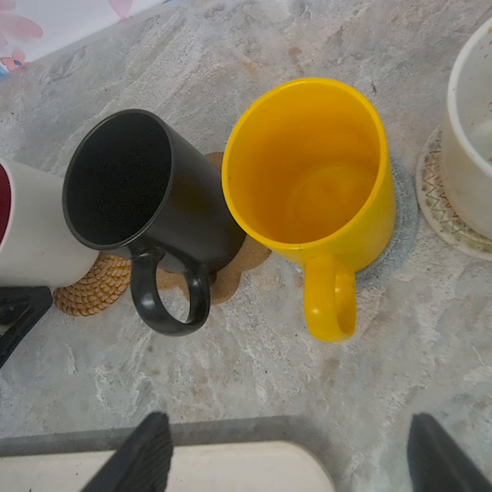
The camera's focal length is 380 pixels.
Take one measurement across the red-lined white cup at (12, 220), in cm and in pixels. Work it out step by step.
Physical size ≈ 8.1 cm
Opposite edges: (12, 285), (13, 161)
Apparent size = sqrt((13 - 12)^2 + (285 - 161)^2) = 124 px
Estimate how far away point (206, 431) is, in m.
0.265
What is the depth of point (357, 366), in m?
0.243
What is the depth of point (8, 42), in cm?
45.9
